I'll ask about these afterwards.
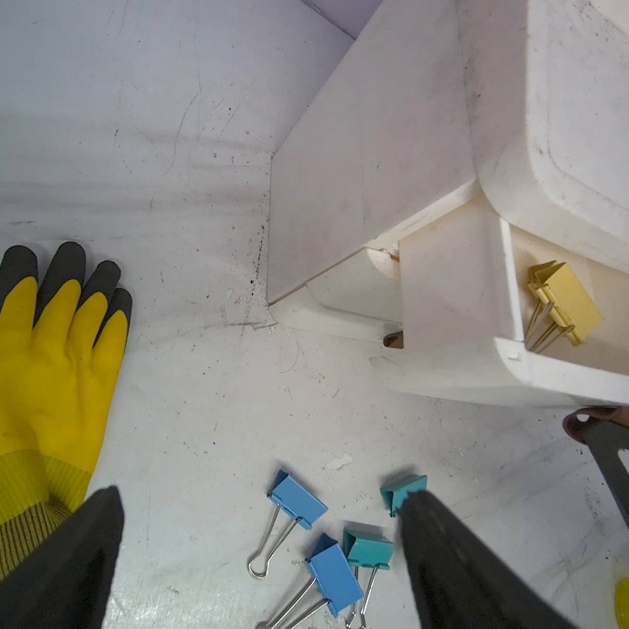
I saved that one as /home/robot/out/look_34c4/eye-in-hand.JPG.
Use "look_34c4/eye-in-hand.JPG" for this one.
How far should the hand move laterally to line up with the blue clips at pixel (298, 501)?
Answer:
right: 2.7 centimetres
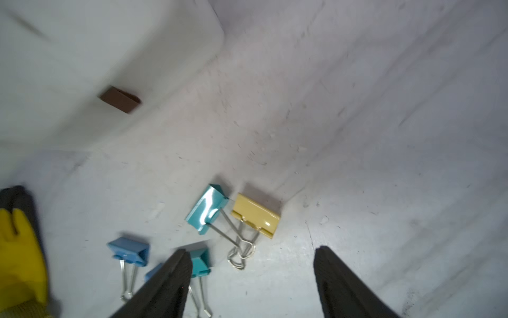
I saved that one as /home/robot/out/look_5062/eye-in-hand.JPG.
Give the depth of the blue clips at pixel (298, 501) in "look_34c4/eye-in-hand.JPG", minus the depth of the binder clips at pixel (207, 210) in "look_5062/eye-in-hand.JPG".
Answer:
11.4 centimetres
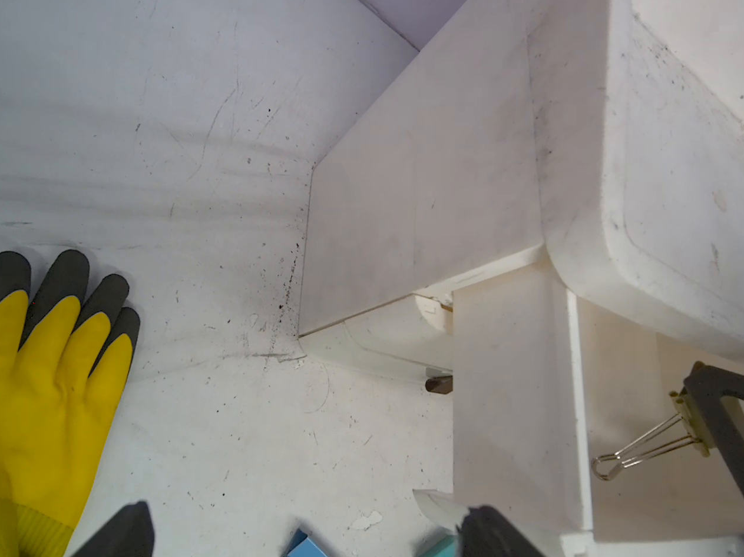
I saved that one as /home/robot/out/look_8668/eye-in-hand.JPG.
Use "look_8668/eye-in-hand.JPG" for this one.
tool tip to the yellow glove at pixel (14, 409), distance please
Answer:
22.4 centimetres
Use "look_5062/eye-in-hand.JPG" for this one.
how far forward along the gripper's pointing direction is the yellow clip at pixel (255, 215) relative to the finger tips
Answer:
8.4 centimetres
